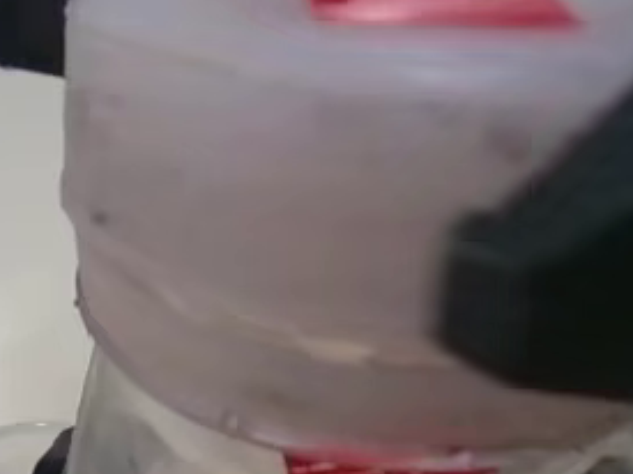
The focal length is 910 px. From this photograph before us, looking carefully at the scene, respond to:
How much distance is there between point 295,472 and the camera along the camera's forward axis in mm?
58

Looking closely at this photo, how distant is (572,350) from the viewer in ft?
0.18

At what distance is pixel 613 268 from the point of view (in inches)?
1.94

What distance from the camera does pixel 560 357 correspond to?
0.06 metres
